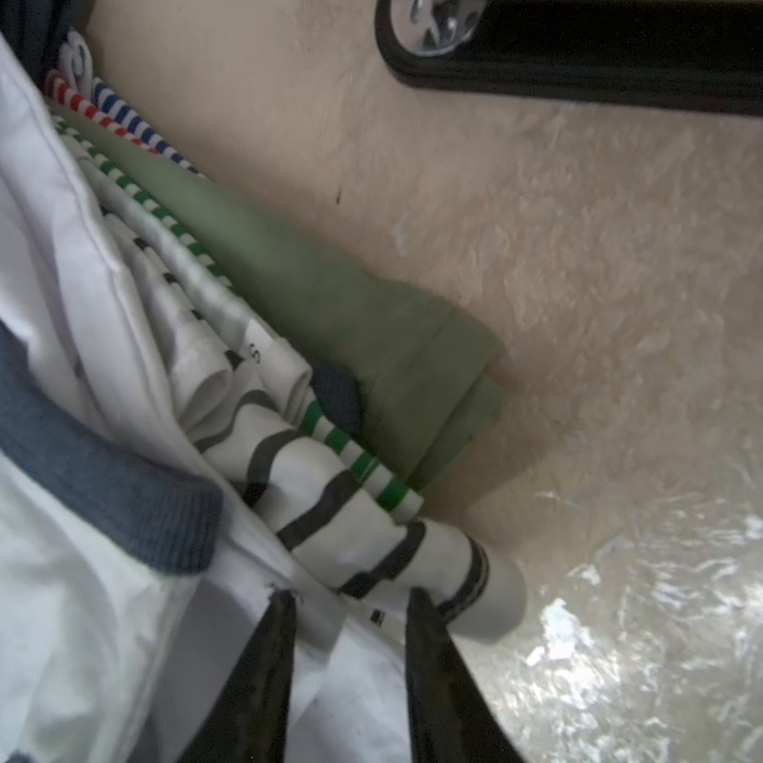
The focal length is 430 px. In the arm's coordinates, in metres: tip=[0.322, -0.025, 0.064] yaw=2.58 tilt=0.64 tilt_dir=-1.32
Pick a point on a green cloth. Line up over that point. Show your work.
Green cloth: pixel (340, 297)
Where the gripper would land: (361, 612)
Gap right in the picture ≈ -0.019 m
Gap up in the picture ≈ 0.071 m
Picture right, in the arm's axes = (cos(yaw), sin(yaw)) = (cos(2.58), sin(2.58)) = (-0.846, 0.533)
Picture up, in the arm's axes = (-sin(yaw), cos(yaw)) = (-0.533, -0.846)
Move = gap right × picture right + gap up × picture up = -0.019 × (-0.846, 0.533) + 0.071 × (-0.533, -0.846) = (-0.022, -0.070) m
New position = tip + move = (0.322, -0.025) + (-0.022, -0.070) = (0.300, -0.095) m
Distance to move = √((-0.022)² + (-0.070)²) = 0.073 m
Lined up before the move (within 0.02 m)? 0.073 ≥ 0.02, so no
